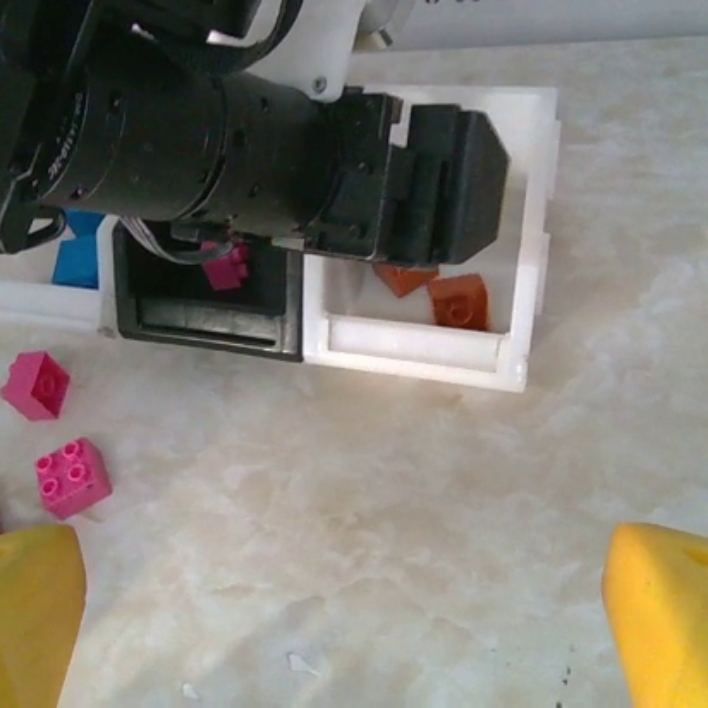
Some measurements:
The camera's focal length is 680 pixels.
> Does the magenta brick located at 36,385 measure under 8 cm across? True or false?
true
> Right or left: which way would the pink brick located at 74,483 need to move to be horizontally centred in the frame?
right
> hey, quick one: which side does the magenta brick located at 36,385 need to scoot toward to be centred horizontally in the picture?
right
